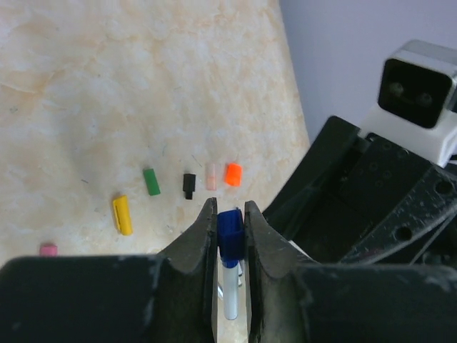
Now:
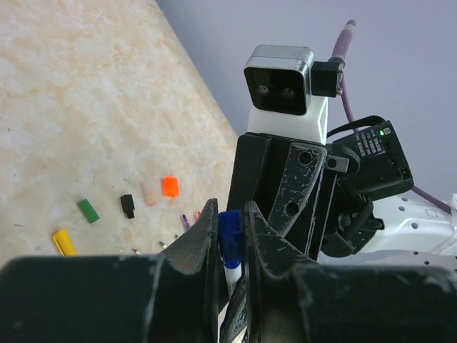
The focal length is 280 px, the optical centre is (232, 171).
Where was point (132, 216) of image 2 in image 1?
[190, 198]
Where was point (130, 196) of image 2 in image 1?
[193, 176]
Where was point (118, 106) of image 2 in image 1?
[206, 74]
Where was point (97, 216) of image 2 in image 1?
[158, 189]
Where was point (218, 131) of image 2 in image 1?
[292, 124]
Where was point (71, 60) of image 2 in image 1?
[174, 11]
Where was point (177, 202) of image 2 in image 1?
[234, 192]
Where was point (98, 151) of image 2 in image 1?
[176, 119]
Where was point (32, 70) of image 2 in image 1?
[135, 14]
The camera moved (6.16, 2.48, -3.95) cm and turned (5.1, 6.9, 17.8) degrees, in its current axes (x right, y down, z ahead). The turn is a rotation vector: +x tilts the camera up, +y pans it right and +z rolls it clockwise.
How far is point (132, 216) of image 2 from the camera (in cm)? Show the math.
In image 1: (190, 198)
Lens distortion: small
Corrected for the turn = (190, 198) rotated by (-5.1, -6.9, -17.8) degrees = (169, 241)
Disparity in x = 169 − 132 = 37 px
Pixels from centre = 169 − 232 = -63 px
Depth = (focal length × move right − pixels from centre × move ahead) / disparity = (280 × 6.16 − (-63) × (-3.95)) / 37 = (1724.8 − 248.85) / 37 = 1475.95 / 37 = 39.9 cm
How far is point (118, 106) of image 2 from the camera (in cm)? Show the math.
In image 1: (206, 74)
Lens distortion: small
Corrected for the turn = (206, 74) rotated by (-5.1, -6.9, -17.8) degrees = (148, 116)
Disparity in x = 148 − 118 = 30 px
Pixels from centre = 148 − 232 = -84 px
Depth = (focal length × move right − pixels from centre × move ahead) / disparity = (280 × 6.16 − (-84) × (-3.95)) / 30 = (1724.8 − 331.8) / 30 = 1393 / 30 = 46.4 cm
